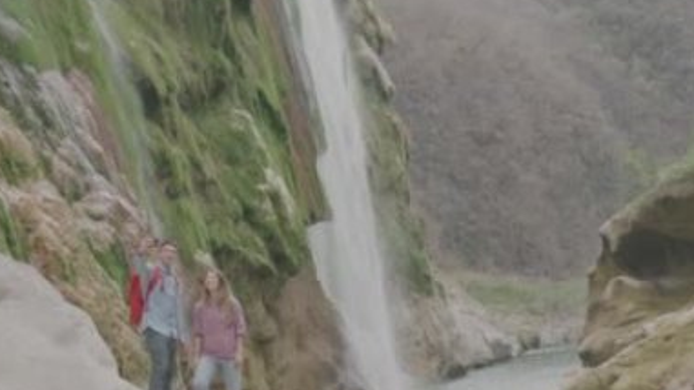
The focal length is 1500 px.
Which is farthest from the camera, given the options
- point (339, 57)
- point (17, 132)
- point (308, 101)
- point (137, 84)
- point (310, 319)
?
point (339, 57)

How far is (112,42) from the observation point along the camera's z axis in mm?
29942

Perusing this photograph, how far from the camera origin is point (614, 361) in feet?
107

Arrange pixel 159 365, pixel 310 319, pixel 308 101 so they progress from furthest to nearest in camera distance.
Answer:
pixel 308 101
pixel 310 319
pixel 159 365

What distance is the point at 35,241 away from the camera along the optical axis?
18.5 metres

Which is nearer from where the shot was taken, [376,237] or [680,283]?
[680,283]

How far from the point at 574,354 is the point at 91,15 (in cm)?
4836

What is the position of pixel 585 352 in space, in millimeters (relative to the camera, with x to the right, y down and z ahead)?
(6886, 4546, 43389)

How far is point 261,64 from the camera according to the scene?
133 feet

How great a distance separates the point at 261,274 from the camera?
112ft

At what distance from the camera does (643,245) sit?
154ft

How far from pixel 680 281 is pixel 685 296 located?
692 millimetres

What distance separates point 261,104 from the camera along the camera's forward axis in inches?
1527

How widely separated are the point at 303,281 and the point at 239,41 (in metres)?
6.48

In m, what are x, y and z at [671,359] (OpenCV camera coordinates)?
(6.73, 3.42, 31.20)

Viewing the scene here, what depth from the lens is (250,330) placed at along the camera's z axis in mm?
34254

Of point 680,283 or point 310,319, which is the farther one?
point 680,283

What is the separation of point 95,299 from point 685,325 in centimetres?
1743

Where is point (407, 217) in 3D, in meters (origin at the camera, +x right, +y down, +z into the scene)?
(2.69, 1.02, 67.20)

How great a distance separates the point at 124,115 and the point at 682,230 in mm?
21641

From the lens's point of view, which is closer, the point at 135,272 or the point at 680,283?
the point at 135,272

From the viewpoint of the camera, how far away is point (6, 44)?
22.9 m

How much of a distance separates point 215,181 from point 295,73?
42.0 ft
